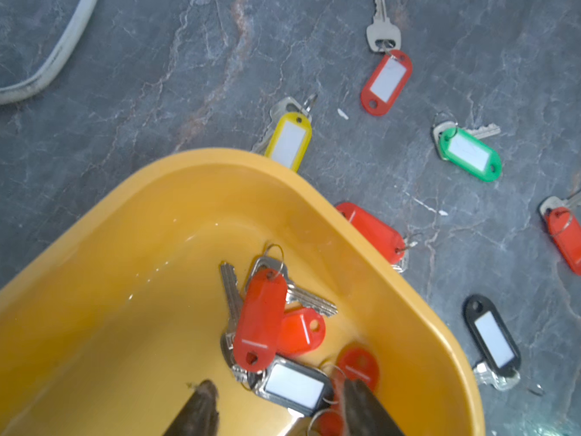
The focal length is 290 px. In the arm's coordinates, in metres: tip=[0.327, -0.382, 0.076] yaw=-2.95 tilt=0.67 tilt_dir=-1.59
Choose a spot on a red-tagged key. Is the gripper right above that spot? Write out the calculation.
Red-tagged key: at (391, 76)
Where the gripper would land: (263, 354)
Offset right in the picture ≈ 0.088 m
Offset up in the picture ≈ 0.163 m
Picture right, in the arm's axes = (cos(yaw), sin(yaw)) = (cos(-2.95), sin(-2.95)) = (-0.982, -0.190)
Picture up, in the arm's axes = (-sin(yaw), cos(yaw)) = (0.190, -0.982)
Move = offset right · picture right + offset up · picture up = 0.088 · (-0.982, -0.190) + 0.163 · (0.190, -0.982) = (-0.055, -0.177) m
Goal = tip + move = (0.327, -0.382) + (-0.055, -0.177) = (0.272, -0.559) m
Distance to move = √((-0.055)² + (-0.177)²) = 0.185 m
Lined up (within 0.02 m)? 0.185 ≥ 0.02, so no
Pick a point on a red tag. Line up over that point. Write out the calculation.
Red tag: at (388, 241)
Where the gripper would land: (263, 354)
Offset right in the picture ≈ 0.078 m
Offset up in the picture ≈ 0.057 m
Picture right, in the arm's axes = (cos(yaw), sin(yaw)) = (cos(-2.95), sin(-2.95)) = (-0.982, -0.190)
Picture up, in the arm's axes = (-sin(yaw), cos(yaw)) = (0.190, -0.982)
Move = offset right · picture right + offset up · picture up = 0.078 · (-0.982, -0.190) + 0.057 · (0.190, -0.982) = (-0.066, -0.071) m
Goal = tip + move = (0.327, -0.382) + (-0.066, -0.071) = (0.261, -0.453) m
Distance to move = √((-0.066)² + (-0.071)²) = 0.097 m
Lined up already (within 0.02 m)? 0.097 ≥ 0.02, so no
